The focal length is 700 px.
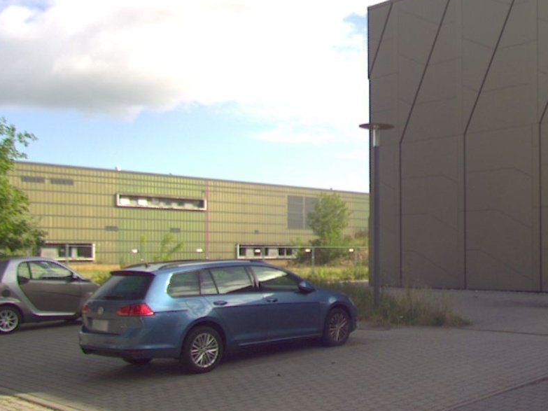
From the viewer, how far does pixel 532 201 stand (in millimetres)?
19601

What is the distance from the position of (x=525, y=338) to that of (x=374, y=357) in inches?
112

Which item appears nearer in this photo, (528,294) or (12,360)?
(12,360)

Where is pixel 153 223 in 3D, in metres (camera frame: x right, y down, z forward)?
(-12.77, 1.94, 80.66)

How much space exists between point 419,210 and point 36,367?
1489cm

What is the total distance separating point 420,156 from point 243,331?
14.7 m

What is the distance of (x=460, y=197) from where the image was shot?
71.0 feet

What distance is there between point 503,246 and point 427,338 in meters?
10.1

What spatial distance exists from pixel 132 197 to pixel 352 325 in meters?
69.5

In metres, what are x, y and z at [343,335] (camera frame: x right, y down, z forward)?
(1.17, 2.08, 11.40)

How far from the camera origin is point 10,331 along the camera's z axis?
15701 mm

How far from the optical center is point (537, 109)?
19.7 metres

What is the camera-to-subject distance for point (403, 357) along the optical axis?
31.9 ft

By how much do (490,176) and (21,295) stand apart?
520 inches

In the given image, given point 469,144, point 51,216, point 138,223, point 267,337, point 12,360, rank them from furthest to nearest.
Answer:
point 138,223
point 51,216
point 469,144
point 12,360
point 267,337

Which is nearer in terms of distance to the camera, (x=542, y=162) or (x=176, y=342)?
(x=176, y=342)

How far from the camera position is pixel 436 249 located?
73.3 ft

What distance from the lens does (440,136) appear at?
886 inches

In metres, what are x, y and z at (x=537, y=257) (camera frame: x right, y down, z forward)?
(7.68, 1.44, 19.39)

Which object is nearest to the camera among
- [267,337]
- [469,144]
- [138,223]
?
[267,337]

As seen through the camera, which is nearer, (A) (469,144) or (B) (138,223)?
(A) (469,144)

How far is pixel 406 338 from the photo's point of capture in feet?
37.9

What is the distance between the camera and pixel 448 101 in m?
22.2
